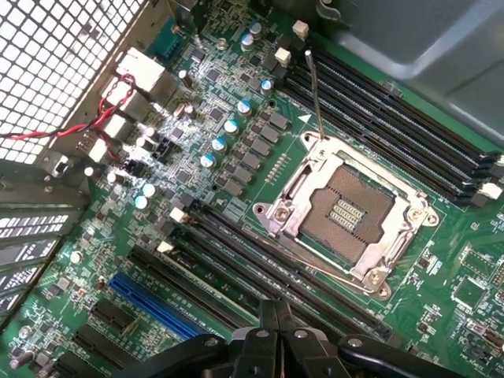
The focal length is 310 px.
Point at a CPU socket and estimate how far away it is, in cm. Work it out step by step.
Pixel: (343, 204)
Edge pixels: (289, 181), (402, 254)
Apparent span = √((402 - 289)² + (254 - 181)²) = 135 px
Real span ≈ 8.4 cm
Depth = focal length · real span / apparent span = 310 · 8.4 / 135 = 19.3 cm
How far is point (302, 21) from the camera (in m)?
0.204
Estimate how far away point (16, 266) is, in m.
0.175
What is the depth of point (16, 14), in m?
0.115
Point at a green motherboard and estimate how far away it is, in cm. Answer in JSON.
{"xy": [445, 281], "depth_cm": 19.5}
